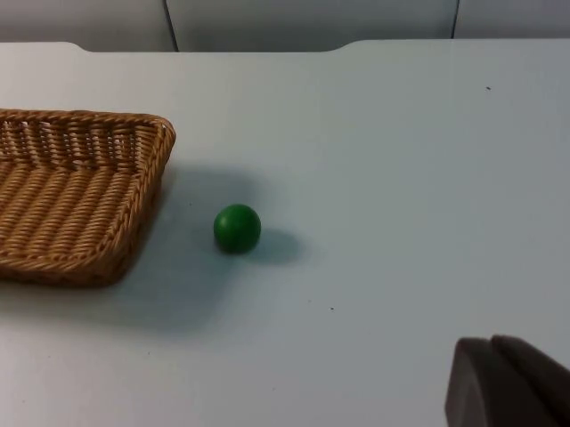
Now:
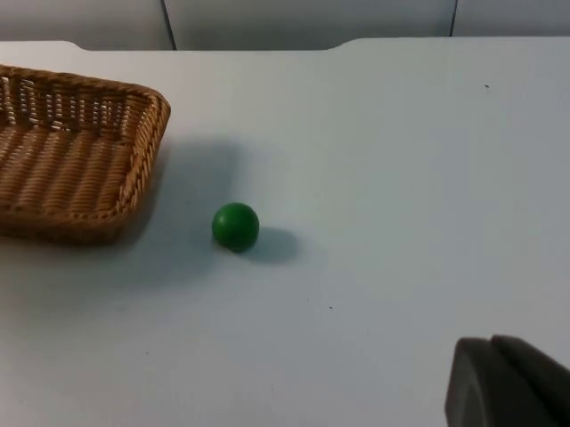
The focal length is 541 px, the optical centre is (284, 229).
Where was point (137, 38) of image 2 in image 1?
[139, 39]
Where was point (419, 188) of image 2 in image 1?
[421, 190]
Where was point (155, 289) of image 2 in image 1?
[157, 291]
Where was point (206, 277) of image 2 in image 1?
[208, 280]
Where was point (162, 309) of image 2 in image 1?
[164, 311]
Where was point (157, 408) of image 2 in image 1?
[159, 411]
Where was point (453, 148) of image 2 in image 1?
[455, 150]
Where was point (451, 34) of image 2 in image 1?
[452, 35]
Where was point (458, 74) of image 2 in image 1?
[460, 75]
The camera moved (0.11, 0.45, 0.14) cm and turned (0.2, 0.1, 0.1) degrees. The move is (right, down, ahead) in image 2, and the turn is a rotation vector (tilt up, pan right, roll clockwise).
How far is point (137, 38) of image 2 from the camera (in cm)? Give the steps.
In image 1: (139, 39)
Lens distortion: small
Without the rotation = (139, 39) rotated by (-0.2, -0.1, -0.1) degrees = (138, 41)
Parallax in y = 41 - 38 = 3 px, too small to triangulate
Estimated depth ≈ 82.9 cm
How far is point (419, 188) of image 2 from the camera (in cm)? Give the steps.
In image 1: (421, 190)
Lens distortion: small
Without the rotation = (421, 190) rotated by (-0.2, -0.1, -0.1) degrees = (420, 192)
Parallax in y = 192 - 188 = 4 px, too small to triangulate
Estimated depth ≈ 55.3 cm
